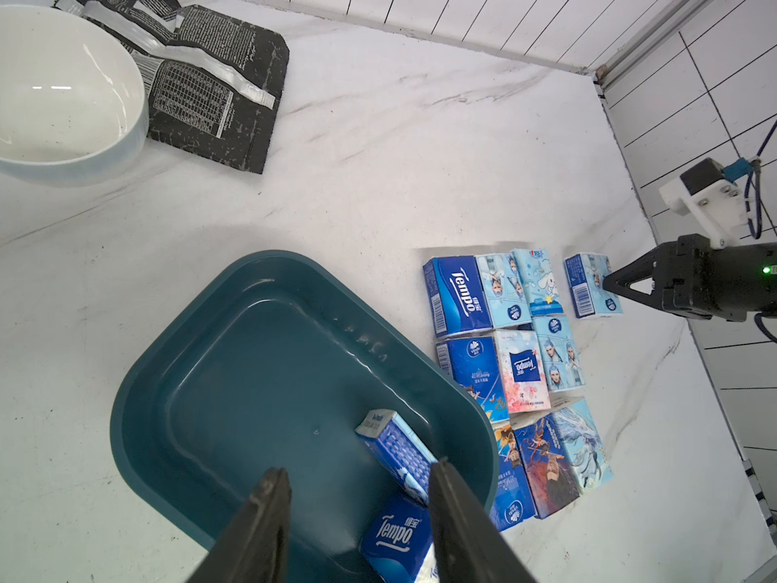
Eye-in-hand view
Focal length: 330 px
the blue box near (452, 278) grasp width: 5.3 cm.
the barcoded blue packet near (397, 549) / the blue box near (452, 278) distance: 21.3 cm.
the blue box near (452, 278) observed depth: 32.0 cm.
